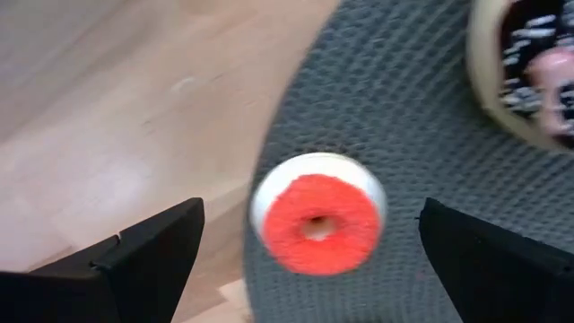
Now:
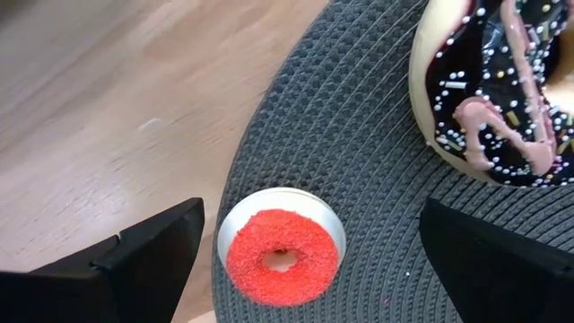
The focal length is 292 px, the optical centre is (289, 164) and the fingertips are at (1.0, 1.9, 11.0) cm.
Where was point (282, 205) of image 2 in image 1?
[323, 169]
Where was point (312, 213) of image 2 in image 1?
[355, 179]
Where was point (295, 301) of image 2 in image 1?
[332, 270]
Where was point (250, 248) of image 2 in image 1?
[289, 213]
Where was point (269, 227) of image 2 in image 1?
[309, 192]
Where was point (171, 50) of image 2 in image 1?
[209, 1]
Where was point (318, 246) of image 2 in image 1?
[360, 213]
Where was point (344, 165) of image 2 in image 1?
[388, 131]
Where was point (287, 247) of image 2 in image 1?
[327, 213]
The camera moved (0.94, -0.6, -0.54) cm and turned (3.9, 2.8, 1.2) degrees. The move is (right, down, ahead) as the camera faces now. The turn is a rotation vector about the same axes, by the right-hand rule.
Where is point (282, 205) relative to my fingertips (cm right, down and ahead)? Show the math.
In image 1: (323, 169)
Lens distortion: small
Corrected for the turn = (323, 169) rotated by (-3.9, -2.8, -1.2) degrees = (309, 188)
Parallax in x = 309 - 282 = 27 px
Pixels from centre = 309 - 289 = 20 px
Depth = (focal length * move right - pixels from centre * move ahead) / parallax = (292 * 0.94 - 20 * (-0.54)) / 27 = (274.48 - (-10.8)) / 27 = 285.28 / 27 = 10.6 cm
Right of the camera = (x - centre x) * depth / focal length = (282 - 289) * 10.6 / 292 = -0.3 cm
Down from the camera = (y - centre y) * depth / focal length = (205 - 164) * 10.6 / 292 = 1.5 cm
Offset = (right, down, depth) - fingertips = (-0.3, 1.5, 10.6) - (1.0, 1.9, 11.0) = (-1.3, -0.4, -0.4) cm
Would the fingertips close on that exact spot? yes
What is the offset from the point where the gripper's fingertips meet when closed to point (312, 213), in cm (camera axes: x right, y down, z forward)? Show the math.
In image 1: (355, 179)
Lens distortion: small
Corrected for the turn = (355, 179) rotated by (-3.9, -2.8, -1.2) degrees = (341, 198)
Parallax in x = 341 - 312 = 29 px
Pixels from centre = 341 - 289 = 52 px
Depth = (focal length * move right - pixels from centre * move ahead) / parallax = (292 * 0.94 - 52 * (-0.54)) / 29 = (274.48 - (-28.08)) / 29 = 302.56 / 29 = 10.4 cm
Right of the camera = (x - centre x) * depth / focal length = (312 - 289) * 10.4 / 292 = 0.8 cm
Down from the camera = (y - centre y) * depth / focal length = (213 - 164) * 10.4 / 292 = 1.7 cm
Offset = (right, down, depth) - fingertips = (0.8, 1.7, 10.4) - (1.0, 1.9, 11.0) = (-0.2, -0.2, -0.6) cm
Would the fingertips close on that exact spot? yes
